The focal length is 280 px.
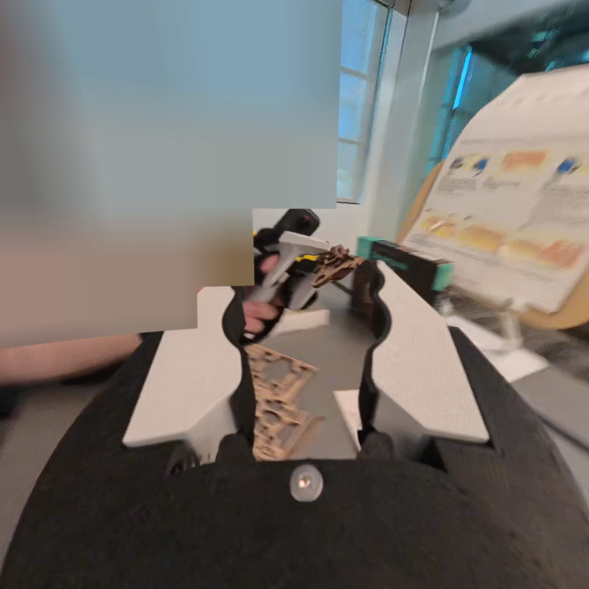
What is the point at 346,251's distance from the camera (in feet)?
0.758

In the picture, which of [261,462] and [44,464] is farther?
[44,464]

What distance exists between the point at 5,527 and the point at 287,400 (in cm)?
25.4

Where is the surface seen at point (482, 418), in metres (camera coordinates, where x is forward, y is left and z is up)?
(0.063, -0.043, -0.028)

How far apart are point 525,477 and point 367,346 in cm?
46.5

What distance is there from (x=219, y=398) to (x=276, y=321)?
247mm

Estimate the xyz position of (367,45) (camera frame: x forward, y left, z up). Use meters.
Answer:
(2.965, -0.807, 2.713)

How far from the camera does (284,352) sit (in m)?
0.472

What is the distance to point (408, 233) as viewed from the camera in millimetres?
563

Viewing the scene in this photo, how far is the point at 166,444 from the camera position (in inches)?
2.48

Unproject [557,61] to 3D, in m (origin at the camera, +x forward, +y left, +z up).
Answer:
(2.948, -2.967, 2.630)

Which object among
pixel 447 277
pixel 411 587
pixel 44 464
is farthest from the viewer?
pixel 447 277

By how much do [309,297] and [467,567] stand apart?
9.17 inches

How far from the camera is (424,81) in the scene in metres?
2.853

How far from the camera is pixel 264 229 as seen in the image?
0.968 feet

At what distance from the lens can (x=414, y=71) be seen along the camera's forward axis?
292.5 cm

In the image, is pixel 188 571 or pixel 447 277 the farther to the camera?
pixel 447 277

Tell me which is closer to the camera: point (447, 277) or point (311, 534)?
point (311, 534)

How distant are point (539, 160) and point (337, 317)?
42.1 cm

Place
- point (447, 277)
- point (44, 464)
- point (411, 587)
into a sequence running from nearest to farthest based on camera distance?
point (411, 587)
point (44, 464)
point (447, 277)

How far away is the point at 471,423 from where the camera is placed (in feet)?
0.204

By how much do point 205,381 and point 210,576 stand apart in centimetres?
3.9

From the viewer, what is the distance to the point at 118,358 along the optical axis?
1.220ft
